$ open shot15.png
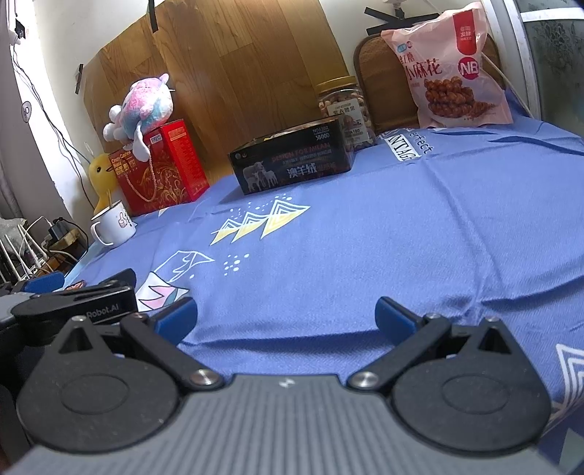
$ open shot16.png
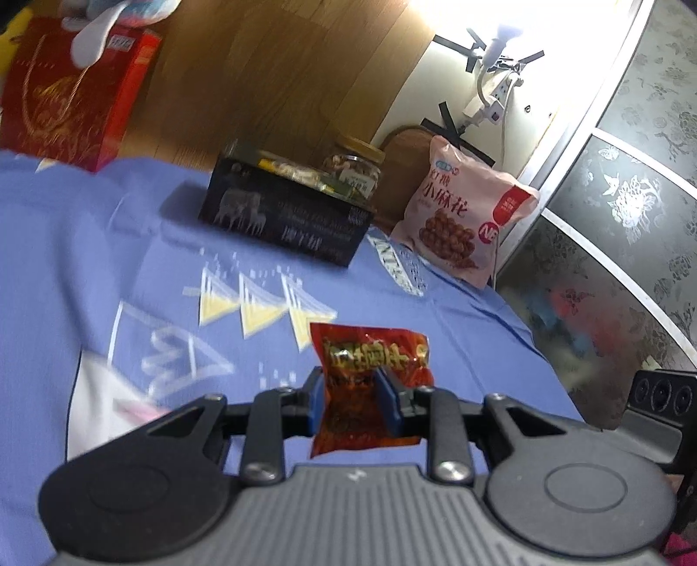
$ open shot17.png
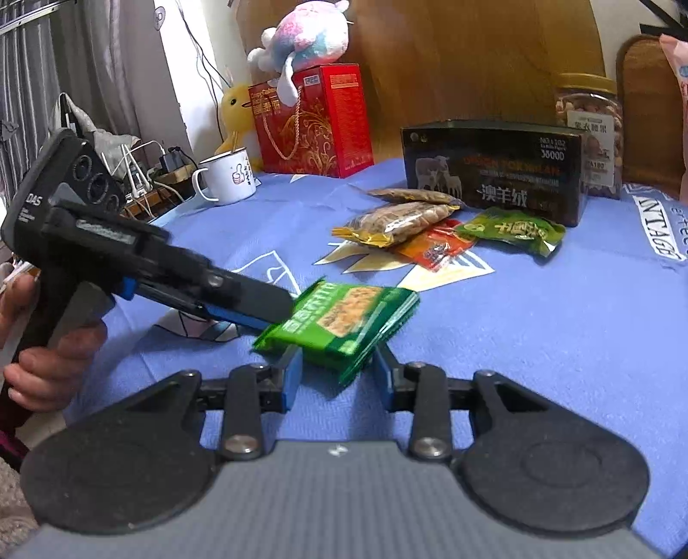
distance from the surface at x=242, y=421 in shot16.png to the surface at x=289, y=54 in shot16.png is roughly 52 cm
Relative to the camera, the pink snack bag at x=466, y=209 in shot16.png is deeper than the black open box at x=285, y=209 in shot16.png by 20 cm.
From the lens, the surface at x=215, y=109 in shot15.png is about 61 cm away.
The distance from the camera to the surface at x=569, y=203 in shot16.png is 65 cm.
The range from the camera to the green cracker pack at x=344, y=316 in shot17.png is 15 cm.
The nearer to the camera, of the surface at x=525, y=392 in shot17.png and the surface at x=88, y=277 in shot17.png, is the surface at x=525, y=392 in shot17.png.
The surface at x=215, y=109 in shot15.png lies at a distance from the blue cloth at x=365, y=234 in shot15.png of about 53 cm.
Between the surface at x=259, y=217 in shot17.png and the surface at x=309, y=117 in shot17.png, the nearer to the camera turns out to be the surface at x=259, y=217 in shot17.png.
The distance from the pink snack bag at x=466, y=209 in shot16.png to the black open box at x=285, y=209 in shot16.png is 35 cm.
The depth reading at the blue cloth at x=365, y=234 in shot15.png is 25 cm.
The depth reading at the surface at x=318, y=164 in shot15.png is 42 cm.
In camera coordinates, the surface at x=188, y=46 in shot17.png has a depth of 65 cm.
